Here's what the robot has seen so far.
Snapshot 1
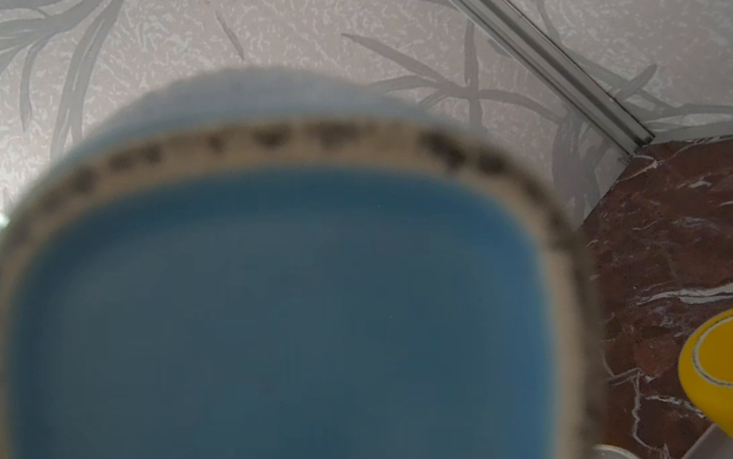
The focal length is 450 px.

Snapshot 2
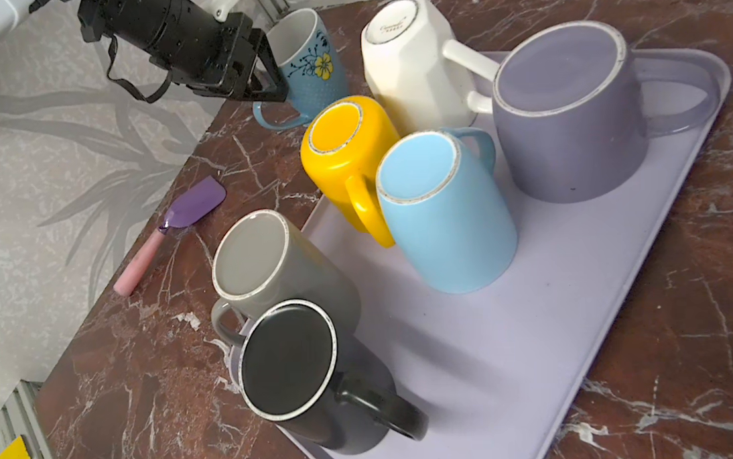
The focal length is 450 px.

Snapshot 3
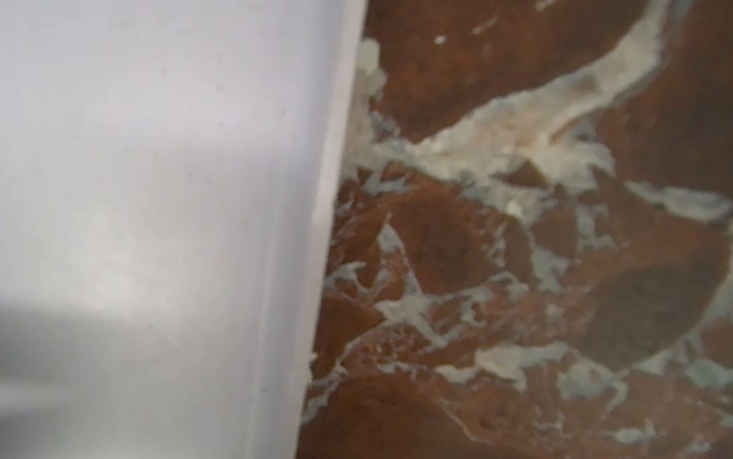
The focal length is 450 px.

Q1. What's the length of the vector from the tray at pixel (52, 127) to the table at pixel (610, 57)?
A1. 9.3 centimetres

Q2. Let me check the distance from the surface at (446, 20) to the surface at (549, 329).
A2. 5.6 centimetres

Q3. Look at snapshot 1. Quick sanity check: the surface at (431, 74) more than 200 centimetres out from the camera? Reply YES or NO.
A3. NO

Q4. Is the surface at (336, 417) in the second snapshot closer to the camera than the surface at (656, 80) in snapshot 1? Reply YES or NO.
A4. YES

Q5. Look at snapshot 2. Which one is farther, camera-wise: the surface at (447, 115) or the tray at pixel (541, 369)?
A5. The surface at (447, 115)

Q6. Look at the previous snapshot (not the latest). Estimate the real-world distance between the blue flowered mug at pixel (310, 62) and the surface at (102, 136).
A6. 37.5 centimetres

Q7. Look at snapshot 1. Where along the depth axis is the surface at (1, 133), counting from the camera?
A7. 58.4 centimetres

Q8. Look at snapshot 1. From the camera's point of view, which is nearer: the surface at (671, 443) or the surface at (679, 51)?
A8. The surface at (671, 443)

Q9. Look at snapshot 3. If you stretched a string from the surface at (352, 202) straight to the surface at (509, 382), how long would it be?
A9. 4.6 centimetres

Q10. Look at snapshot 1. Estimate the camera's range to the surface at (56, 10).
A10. 59.4 centimetres

